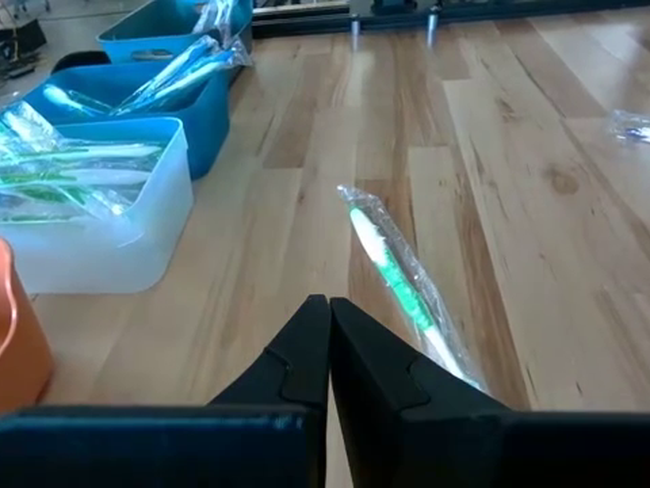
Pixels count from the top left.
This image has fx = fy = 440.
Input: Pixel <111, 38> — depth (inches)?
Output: The depth is 19.7 in.
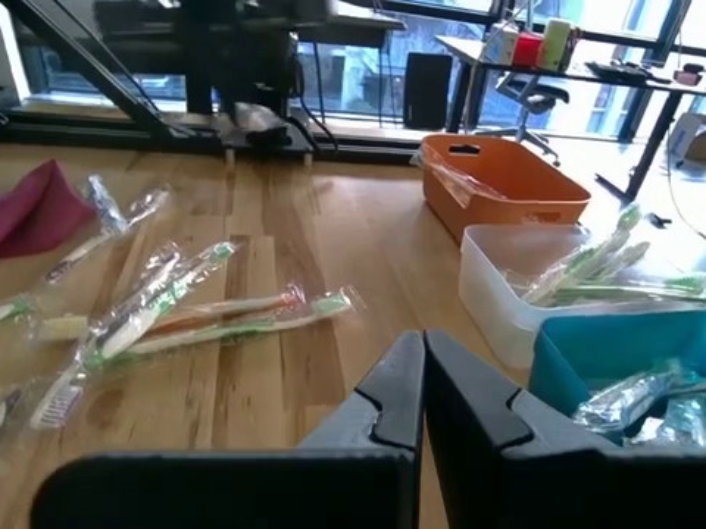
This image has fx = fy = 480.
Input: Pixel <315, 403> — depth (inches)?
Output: The depth is 12.6 in.
